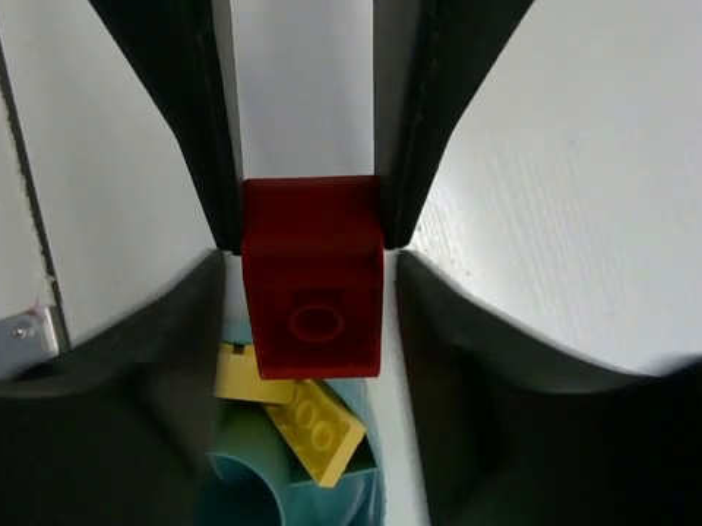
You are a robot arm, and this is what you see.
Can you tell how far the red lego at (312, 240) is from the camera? 129 mm
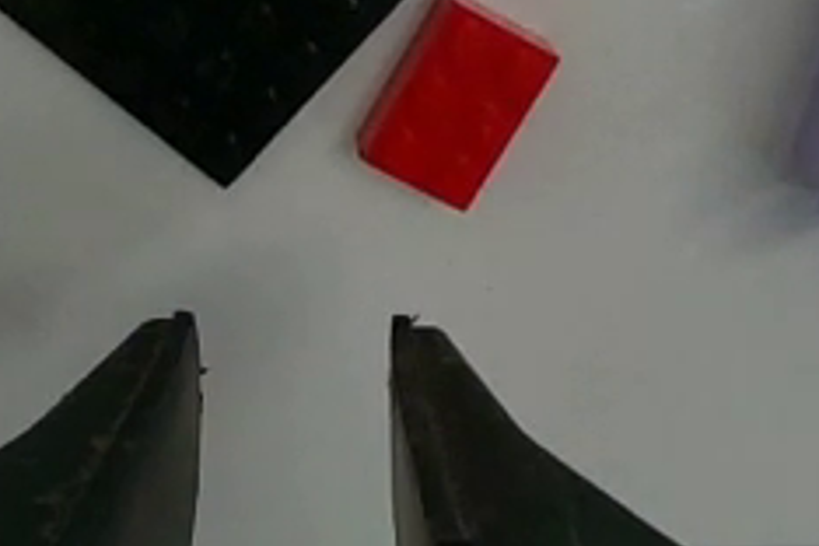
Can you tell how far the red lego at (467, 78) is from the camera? 174 mm
